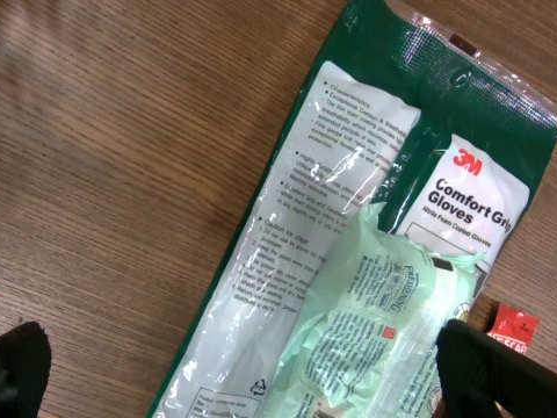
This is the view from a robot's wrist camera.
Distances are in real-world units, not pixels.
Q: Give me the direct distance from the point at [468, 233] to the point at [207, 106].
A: ~14.1 centimetres
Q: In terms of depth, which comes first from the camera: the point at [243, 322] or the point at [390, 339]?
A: the point at [390, 339]
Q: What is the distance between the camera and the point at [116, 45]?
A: ~16.1 centimetres
